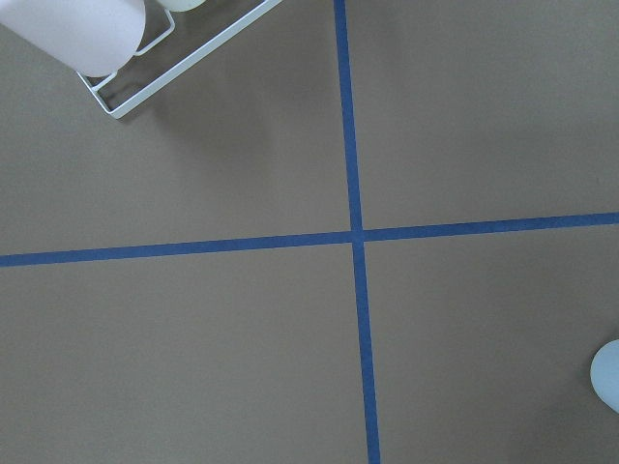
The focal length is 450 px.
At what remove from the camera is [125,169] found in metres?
0.398

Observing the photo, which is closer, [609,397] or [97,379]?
[609,397]

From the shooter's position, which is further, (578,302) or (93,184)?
(93,184)

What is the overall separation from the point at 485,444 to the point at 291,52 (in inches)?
14.63

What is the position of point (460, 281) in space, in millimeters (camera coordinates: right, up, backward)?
(127, -40, -379)

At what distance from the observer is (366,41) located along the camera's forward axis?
39.6 centimetres

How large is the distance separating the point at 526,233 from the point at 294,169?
0.204 meters

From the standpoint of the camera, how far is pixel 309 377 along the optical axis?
0.380m

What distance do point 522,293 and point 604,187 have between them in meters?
0.114

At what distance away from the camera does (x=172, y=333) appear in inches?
15.24

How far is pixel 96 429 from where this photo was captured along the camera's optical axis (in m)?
0.385

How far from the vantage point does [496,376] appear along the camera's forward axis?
14.69 inches

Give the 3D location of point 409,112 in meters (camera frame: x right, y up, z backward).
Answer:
(0.086, 0.106, -0.390)

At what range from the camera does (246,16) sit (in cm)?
39.2

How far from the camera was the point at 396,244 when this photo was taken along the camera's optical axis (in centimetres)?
38.3

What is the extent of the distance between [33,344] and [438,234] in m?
0.364

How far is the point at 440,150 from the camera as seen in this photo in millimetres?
387

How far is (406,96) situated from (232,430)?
0.323m

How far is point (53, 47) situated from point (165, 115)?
11.9cm

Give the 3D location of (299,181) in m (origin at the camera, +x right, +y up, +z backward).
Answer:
(-0.009, 0.046, -0.391)
